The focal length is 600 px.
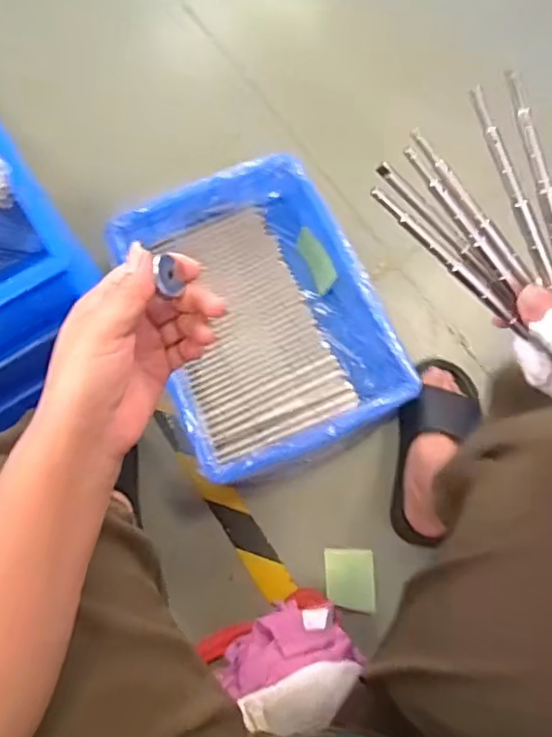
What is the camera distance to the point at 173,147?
104.6cm

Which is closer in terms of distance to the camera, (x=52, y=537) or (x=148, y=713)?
(x=52, y=537)

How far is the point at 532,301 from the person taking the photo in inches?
13.67

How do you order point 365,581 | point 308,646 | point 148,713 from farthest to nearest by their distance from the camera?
point 365,581, point 308,646, point 148,713

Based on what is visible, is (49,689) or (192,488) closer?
(49,689)

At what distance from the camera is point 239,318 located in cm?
89.6

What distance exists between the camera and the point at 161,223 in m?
0.857

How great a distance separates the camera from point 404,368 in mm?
800

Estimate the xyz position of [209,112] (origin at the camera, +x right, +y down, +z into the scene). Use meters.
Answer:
(-0.120, -0.464, 1.039)

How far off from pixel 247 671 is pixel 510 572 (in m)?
0.294

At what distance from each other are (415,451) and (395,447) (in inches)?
4.06

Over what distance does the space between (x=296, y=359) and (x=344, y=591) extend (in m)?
0.315

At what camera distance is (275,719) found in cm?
54.9

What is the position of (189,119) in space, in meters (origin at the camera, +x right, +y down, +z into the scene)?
(-0.158, -0.452, 1.042)

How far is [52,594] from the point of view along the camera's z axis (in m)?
0.339

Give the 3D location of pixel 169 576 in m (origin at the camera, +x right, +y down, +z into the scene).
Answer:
(-0.140, 0.268, 0.805)

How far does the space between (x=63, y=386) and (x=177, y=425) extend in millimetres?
446

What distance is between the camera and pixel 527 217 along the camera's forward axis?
0.339 metres

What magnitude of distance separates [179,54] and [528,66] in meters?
0.677

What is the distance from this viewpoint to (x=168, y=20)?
100.8 centimetres

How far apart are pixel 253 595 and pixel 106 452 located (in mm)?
523

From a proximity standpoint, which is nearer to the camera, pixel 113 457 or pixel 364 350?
pixel 113 457

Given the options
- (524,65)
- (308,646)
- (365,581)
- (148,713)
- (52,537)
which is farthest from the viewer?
(524,65)
